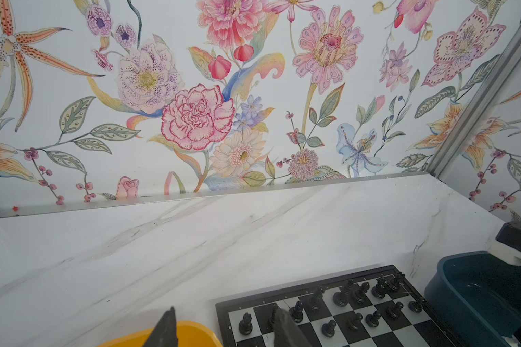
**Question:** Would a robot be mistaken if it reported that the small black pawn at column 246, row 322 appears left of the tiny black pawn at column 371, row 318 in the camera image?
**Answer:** no

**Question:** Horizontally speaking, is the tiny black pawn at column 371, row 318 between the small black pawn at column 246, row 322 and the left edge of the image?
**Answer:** no

